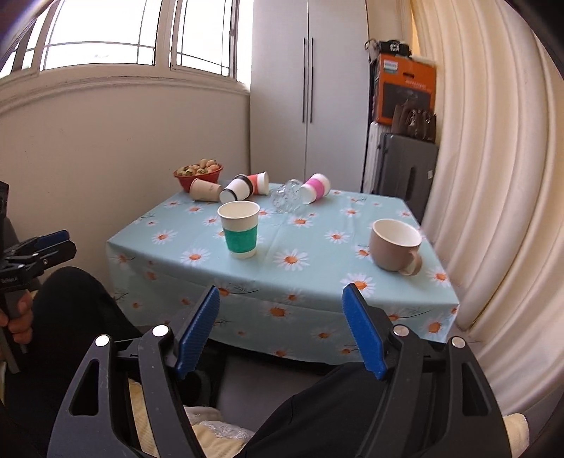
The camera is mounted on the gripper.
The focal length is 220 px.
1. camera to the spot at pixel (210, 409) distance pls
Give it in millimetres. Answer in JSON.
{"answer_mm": 320}
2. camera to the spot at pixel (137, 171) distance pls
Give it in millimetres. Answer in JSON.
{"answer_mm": 759}
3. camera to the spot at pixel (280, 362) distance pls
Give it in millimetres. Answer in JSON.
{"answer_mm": 593}
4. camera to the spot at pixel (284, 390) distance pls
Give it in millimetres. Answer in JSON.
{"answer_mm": 510}
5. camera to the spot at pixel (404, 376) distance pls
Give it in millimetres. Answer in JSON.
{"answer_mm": 49}
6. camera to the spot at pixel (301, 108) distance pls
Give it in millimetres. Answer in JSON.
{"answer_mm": 1545}
